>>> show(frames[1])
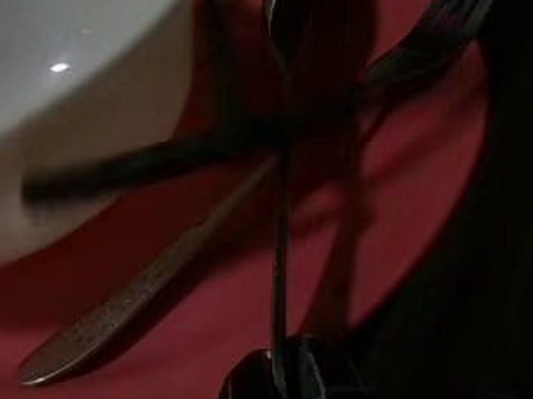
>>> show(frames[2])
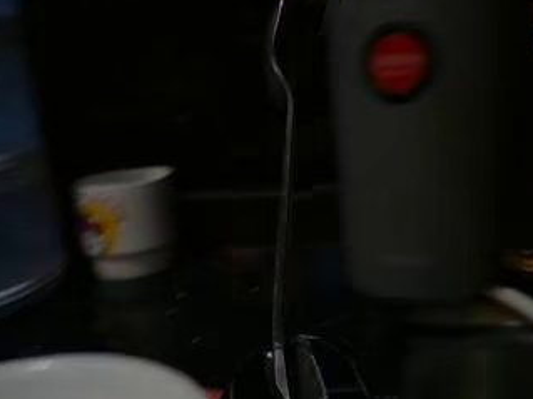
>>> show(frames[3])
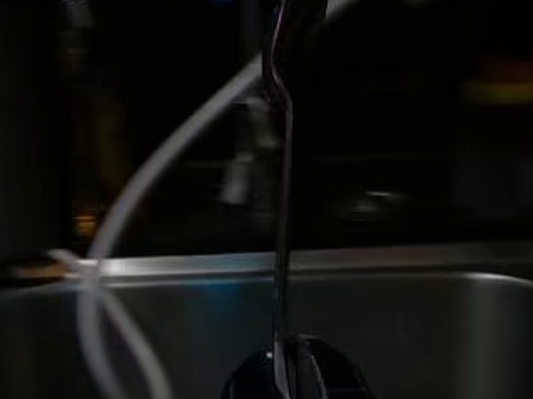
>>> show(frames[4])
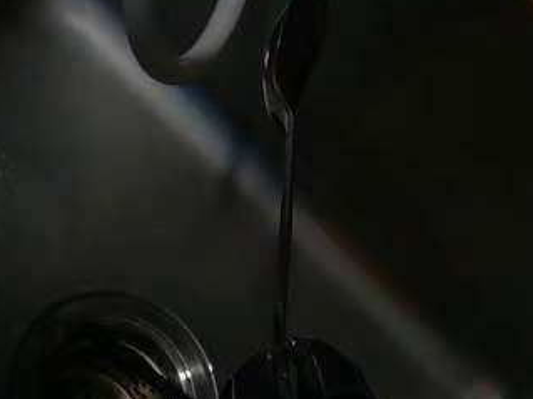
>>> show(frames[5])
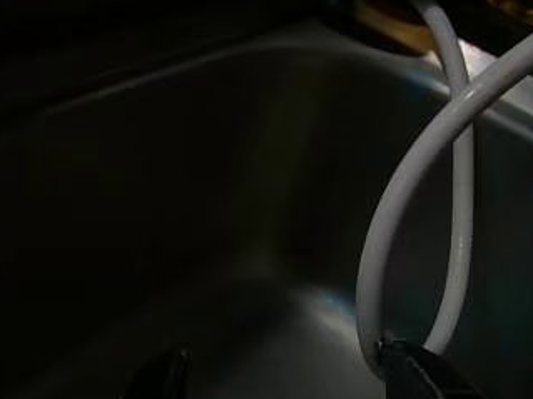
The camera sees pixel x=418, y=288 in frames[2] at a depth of 47.1 cm.
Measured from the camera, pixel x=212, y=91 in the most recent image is 35.4 cm away.
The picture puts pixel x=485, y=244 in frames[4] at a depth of 37.0 cm.
